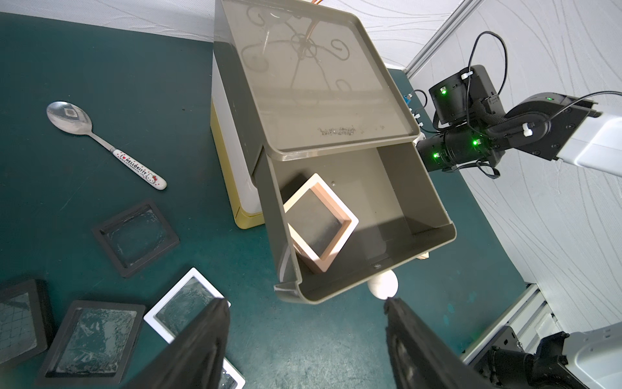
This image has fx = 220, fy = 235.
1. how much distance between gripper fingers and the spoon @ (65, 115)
40.8 cm
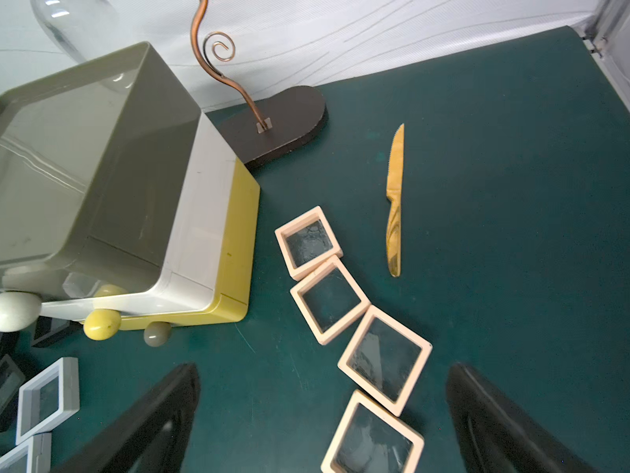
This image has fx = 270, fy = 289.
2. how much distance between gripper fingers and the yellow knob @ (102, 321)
26.4 cm
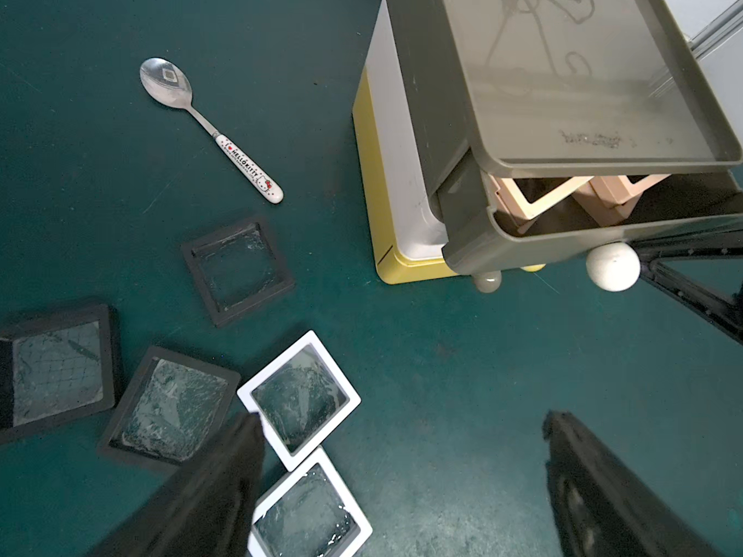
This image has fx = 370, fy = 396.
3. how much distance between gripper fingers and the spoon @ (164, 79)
38.0 cm
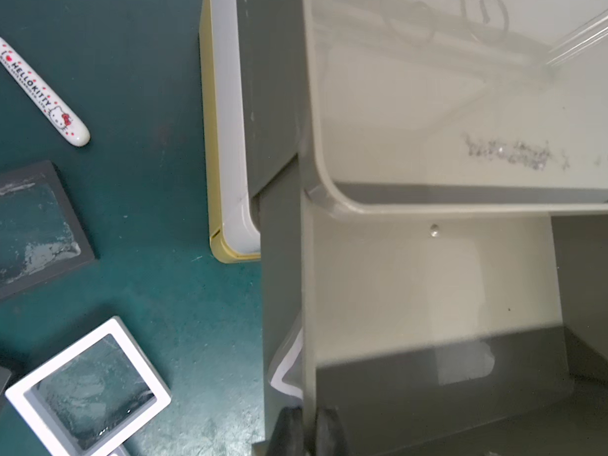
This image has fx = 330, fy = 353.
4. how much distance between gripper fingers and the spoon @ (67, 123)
25.3 cm
